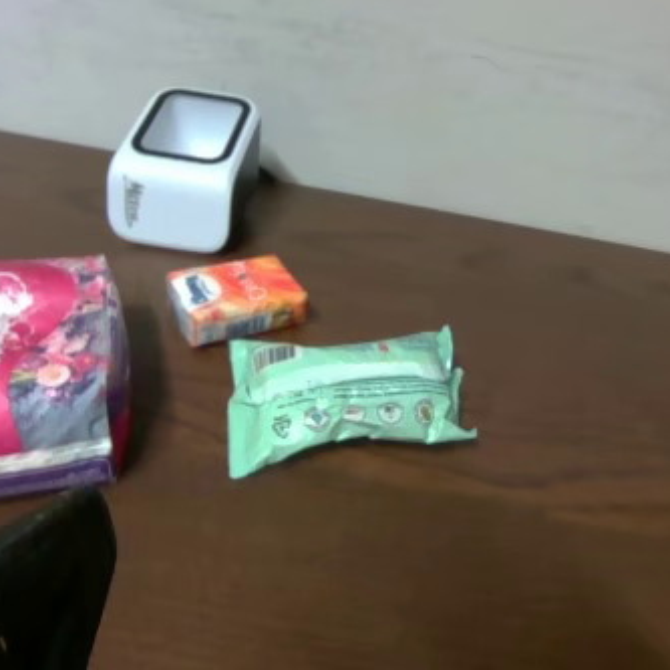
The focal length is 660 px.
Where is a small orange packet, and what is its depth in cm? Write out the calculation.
Position in the image: (240, 298)
Endpoints: (174, 311), (298, 285)
Size in pixels = √((298 - 174)² + (311 - 285)²) = 127 px
Real size ≈ 7.4 cm
Depth = focal length × real size / size in pixels = 660 × 7.4 / 127 = 38.5 cm
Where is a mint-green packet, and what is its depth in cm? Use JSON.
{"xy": [328, 395], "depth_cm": 32.1}
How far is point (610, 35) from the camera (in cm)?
52.7
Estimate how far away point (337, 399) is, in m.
0.32
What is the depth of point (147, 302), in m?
0.42
